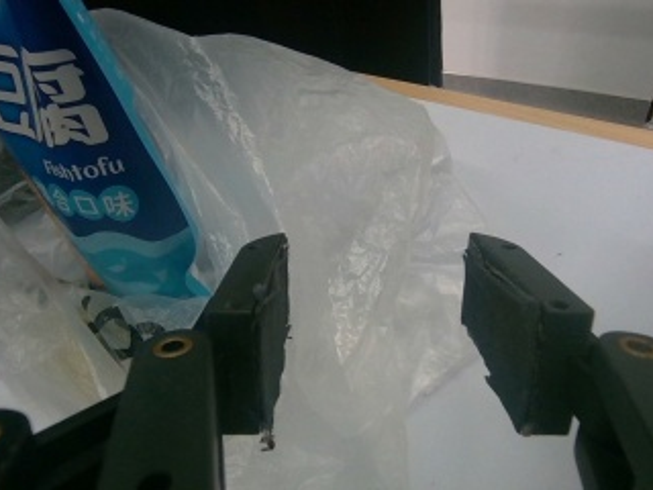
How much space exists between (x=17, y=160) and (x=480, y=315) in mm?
214

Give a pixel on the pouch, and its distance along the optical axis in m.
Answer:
(80,131), 0.165 m

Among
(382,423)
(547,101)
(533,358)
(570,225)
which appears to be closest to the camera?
(533,358)

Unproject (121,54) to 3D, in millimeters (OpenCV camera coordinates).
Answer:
(-99, -92, 215)

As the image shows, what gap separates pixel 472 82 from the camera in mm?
1780

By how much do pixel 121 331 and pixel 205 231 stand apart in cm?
5.7

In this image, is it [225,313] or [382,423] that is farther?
[382,423]

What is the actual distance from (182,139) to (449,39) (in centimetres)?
180.6

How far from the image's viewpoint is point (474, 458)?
177 millimetres

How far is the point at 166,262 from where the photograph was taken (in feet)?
0.659

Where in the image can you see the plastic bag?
[368,205]

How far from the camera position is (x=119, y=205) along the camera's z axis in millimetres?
183

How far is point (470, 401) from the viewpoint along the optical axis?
0.195m

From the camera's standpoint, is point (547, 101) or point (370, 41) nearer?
point (370, 41)

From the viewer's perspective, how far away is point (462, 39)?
5.595ft

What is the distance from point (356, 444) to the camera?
19.0 centimetres

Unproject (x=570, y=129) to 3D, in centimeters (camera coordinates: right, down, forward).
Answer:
(20.5, -9.7, 36.5)

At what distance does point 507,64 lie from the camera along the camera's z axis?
1643mm

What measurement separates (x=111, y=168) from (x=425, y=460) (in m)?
0.172
